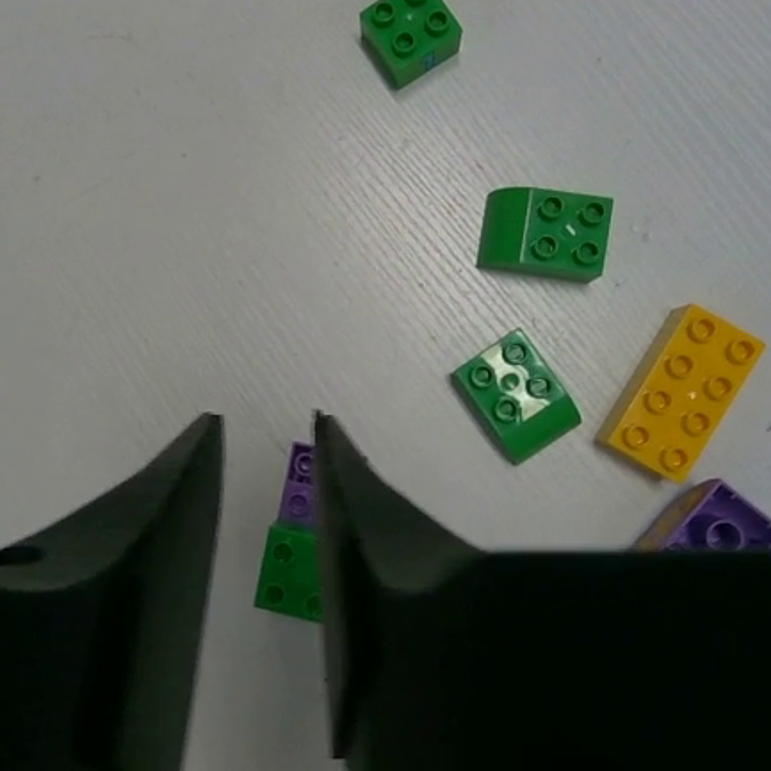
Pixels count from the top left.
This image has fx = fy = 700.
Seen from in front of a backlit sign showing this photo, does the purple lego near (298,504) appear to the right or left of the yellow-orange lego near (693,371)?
left
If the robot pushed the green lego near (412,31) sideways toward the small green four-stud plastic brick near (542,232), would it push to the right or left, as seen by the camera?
right
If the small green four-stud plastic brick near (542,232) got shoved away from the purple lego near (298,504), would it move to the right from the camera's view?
yes
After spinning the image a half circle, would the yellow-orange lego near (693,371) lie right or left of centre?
left
